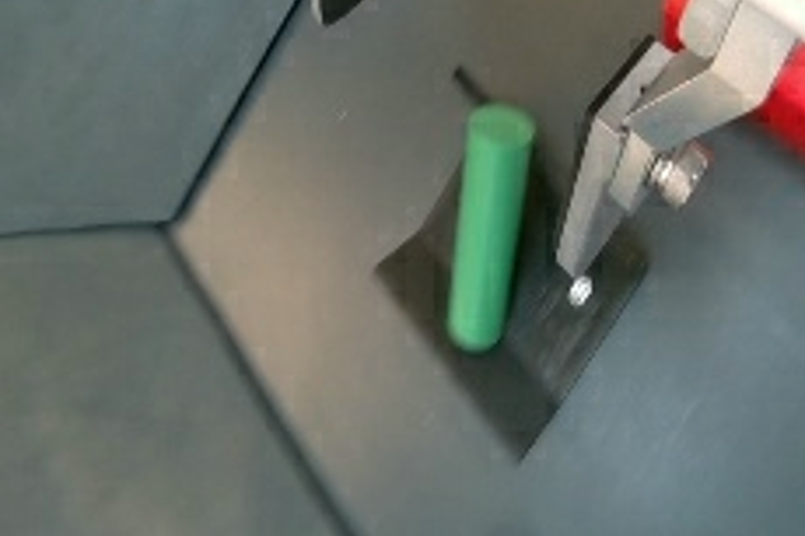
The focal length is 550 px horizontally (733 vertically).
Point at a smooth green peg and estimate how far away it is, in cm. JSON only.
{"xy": [495, 232], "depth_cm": 27.9}
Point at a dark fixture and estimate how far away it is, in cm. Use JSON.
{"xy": [547, 373], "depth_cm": 32.0}
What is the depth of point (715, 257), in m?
0.299
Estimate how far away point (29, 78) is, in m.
0.399
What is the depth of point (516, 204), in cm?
27.6
